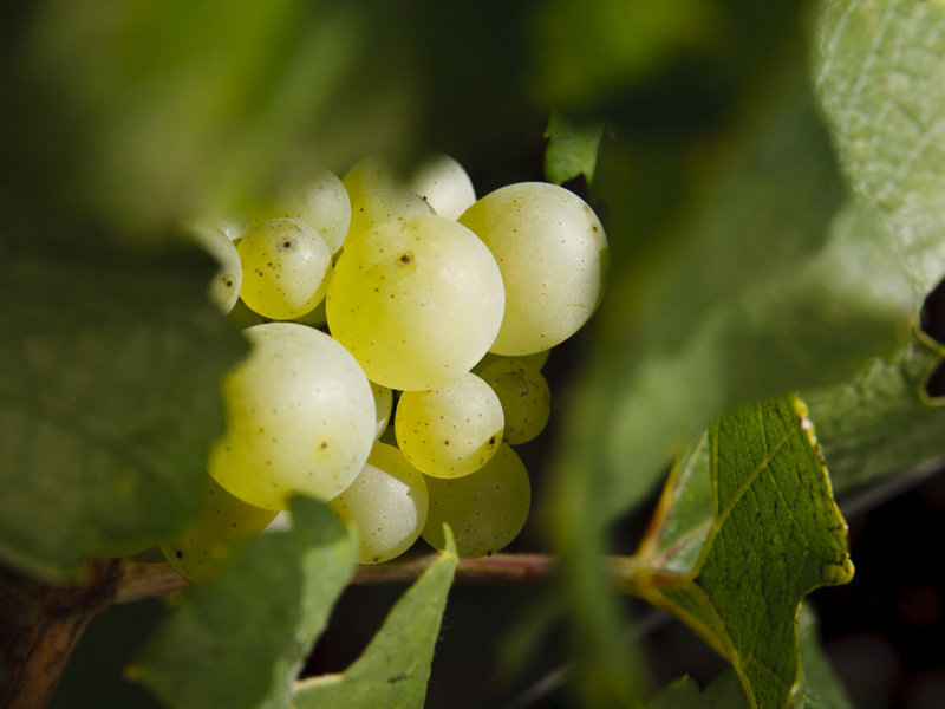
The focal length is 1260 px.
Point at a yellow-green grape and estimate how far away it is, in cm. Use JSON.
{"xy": [292, 417], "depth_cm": 9.4}
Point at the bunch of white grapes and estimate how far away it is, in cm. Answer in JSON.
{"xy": [392, 340], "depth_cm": 10.1}
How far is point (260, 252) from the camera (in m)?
0.105
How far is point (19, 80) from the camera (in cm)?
5.4
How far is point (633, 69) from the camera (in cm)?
5.9
